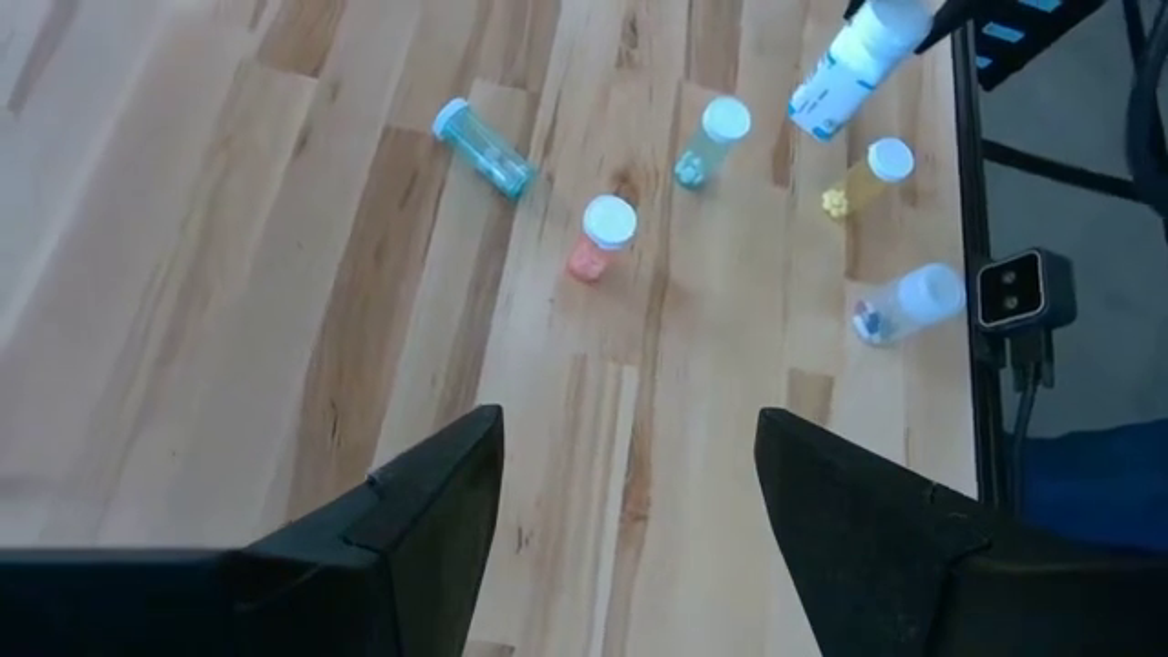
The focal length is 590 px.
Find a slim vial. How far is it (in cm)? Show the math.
Pixel: (460, 128)
Edge pixels: (441, 109), (523, 189)
Apparent span = √((523 - 441)² + (189 - 109)²) = 115 px
Real span ≈ 6.5 cm
Depth = focal length · real span / apparent span = 590 · 6.5 / 115 = 33.3 cm
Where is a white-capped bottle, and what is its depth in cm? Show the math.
Pixel: (882, 35)
Edge pixels: (835, 40), (880, 82)
Apparent span = √((880 - 835)² + (82 - 40)²) = 62 px
Real span ≈ 3.7 cm
Depth = focal length · real span / apparent span = 590 · 3.7 / 62 = 35.2 cm
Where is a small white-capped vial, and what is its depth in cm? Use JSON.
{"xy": [723, 128], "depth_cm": 33.3}
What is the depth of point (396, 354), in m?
0.32
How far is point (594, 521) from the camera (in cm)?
31.9
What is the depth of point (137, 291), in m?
0.30
